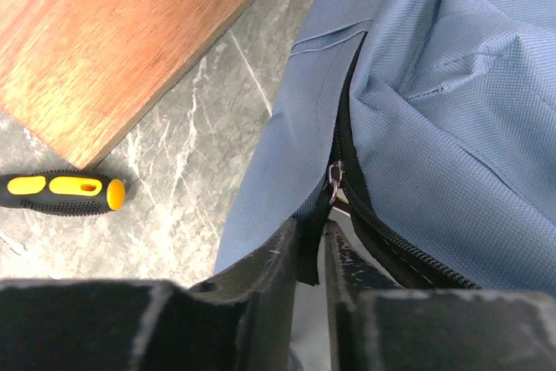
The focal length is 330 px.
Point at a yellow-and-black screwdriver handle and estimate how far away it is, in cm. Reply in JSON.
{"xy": [63, 192], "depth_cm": 20.6}
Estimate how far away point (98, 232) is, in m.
0.236
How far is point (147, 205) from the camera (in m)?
0.242
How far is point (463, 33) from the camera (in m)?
0.133
